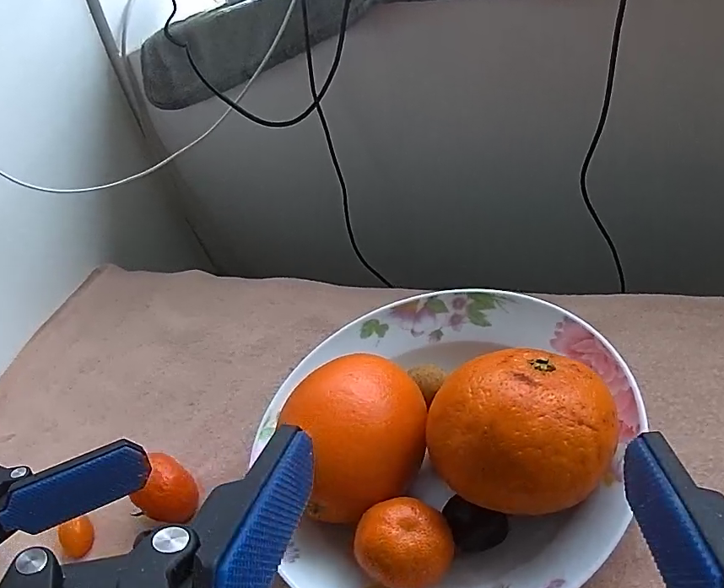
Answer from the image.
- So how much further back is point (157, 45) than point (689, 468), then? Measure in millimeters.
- 282 mm
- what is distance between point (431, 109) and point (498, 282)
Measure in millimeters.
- 178 mm
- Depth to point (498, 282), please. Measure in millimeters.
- 476 mm
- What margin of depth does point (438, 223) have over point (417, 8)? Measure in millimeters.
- 120 mm
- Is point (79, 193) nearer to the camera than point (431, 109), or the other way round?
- Point (431, 109)
